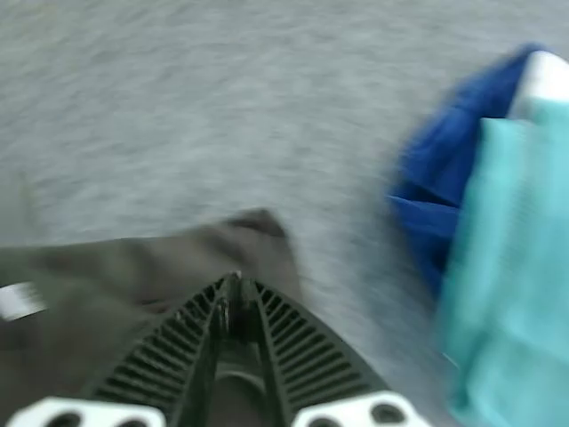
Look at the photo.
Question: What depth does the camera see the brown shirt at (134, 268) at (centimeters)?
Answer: 20.2 cm

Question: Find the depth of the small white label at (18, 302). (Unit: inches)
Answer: 7.6 in

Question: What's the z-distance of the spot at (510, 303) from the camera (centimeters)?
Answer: 15.2 cm

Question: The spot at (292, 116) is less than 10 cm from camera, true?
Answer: no

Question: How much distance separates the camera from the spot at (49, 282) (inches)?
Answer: 7.8 in

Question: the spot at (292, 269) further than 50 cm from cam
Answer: no

